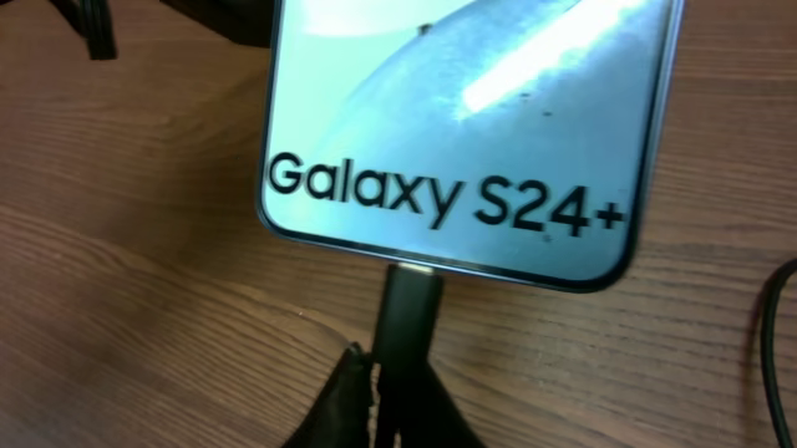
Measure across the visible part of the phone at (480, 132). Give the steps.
Actual size ≈ 7.4 cm
Edges: (266, 113), (655, 148)
Size in pixels = sqrt((655 - 266)^2 + (148 - 113)^2) = 391 px
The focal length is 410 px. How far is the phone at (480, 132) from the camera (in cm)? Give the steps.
Distance = focal length * actual size / size in pixels = 410 * 7.4 / 391 = 7.8 cm
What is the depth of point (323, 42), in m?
0.082
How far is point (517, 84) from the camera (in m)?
0.073
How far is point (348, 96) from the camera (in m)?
0.081
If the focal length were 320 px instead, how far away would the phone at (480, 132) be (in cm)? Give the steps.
Distance = focal length * actual size / size in pixels = 320 * 7.4 / 391 = 6.1 cm
